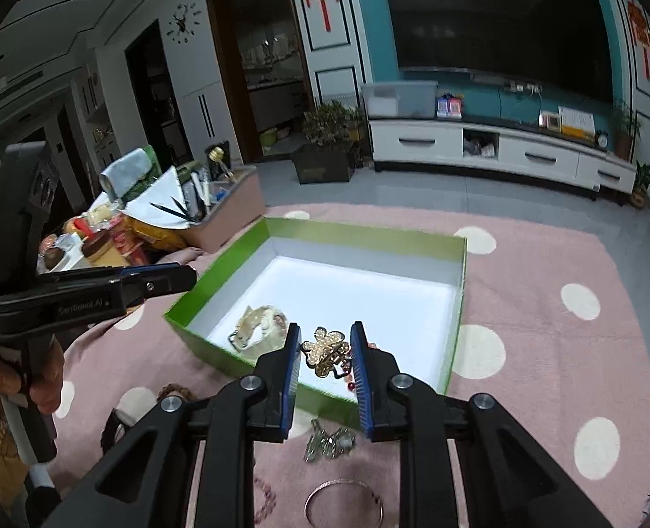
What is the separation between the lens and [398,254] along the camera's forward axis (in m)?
0.32

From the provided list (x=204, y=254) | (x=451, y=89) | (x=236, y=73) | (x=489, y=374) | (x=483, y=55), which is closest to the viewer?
(x=489, y=374)

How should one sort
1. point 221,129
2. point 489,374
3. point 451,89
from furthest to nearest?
point 221,129 → point 451,89 → point 489,374

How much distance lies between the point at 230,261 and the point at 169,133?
4148 millimetres

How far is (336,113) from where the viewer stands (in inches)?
67.22

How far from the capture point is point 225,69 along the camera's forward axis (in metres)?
1.98

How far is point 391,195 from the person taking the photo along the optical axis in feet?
4.98

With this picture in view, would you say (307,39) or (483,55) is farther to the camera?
(307,39)

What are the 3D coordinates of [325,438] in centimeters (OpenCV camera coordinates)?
(0.0, 15.1, 20.0)

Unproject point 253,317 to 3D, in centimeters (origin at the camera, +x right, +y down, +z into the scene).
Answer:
(-8.5, 6.3, 31.1)

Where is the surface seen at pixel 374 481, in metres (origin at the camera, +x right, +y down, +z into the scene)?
(0.039, 0.175, 0.164)

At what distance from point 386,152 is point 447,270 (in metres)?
1.57

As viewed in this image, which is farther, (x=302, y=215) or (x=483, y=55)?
(x=483, y=55)

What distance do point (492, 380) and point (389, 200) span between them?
136.5 centimetres

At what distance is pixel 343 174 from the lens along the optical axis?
67.50 inches

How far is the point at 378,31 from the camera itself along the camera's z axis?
4.443 feet

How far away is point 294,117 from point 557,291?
12.585ft

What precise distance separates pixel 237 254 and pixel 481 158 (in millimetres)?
1669

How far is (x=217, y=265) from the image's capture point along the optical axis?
1.041ft

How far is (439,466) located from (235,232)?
0.52 meters

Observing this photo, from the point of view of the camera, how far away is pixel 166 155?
3.30 meters

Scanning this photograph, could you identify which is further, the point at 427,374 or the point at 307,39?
the point at 307,39

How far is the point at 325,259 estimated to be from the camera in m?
0.38
